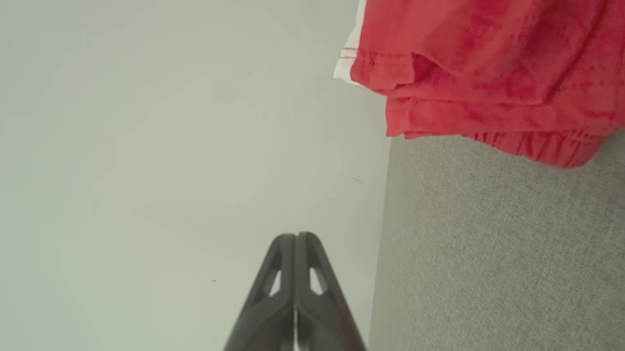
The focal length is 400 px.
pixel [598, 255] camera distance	0.157 m
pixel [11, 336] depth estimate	0.673 m
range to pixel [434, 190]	0.328 m
